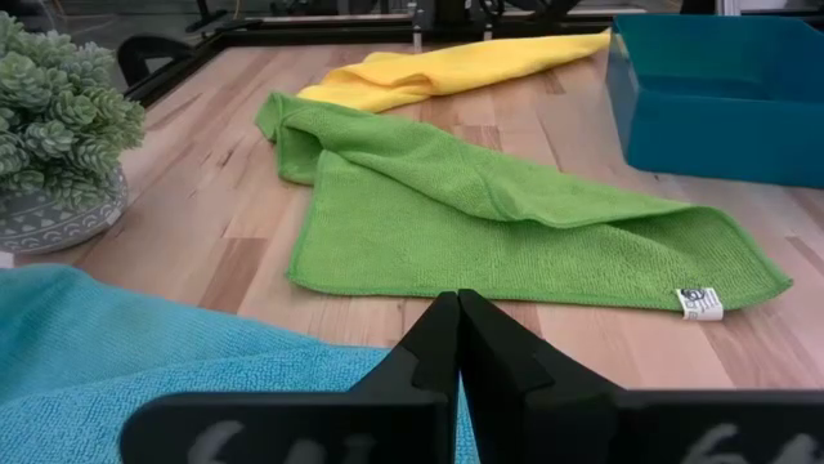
If the camera wanted to lean toward the towel near (x=107, y=347), which way would it lean, left or right?

left

Suppose I mirror this picture across its vertical axis. Would the towel near (x=107, y=347) then appear on the right or left?

right

